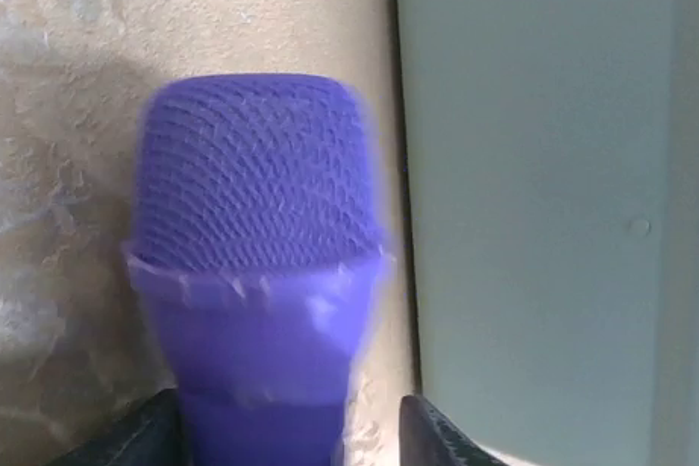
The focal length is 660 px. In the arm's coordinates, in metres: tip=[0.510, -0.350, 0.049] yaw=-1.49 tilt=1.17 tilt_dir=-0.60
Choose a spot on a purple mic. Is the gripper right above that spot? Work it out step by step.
Purple mic: at (258, 236)
Spot straight below the gripper: (202, 390)
Offset right in the picture: about -0.037 m, after correcting for the viewing angle (in raw pixels, the point is right of the landing spot)
Offset up in the picture: about 0.035 m
Picture right, in the arm's axes = (cos(yaw), sin(yaw)) = (cos(-1.49), sin(-1.49)) = (0.081, -0.997)
Picture up, in the arm's axes = (-sin(yaw), cos(yaw)) = (0.997, 0.081)
Move = offset right * picture right + offset up * picture up = -0.037 * (0.081, -0.997) + 0.035 * (0.997, 0.081) = (0.032, 0.040) m
Target = tip + move = (0.510, -0.350) + (0.032, 0.040) = (0.542, -0.310) m
Distance to move = sqrt(0.032^2 + 0.040^2) = 0.051 m
Lined up (within 0.02 m)? 0.051 >= 0.02, so no
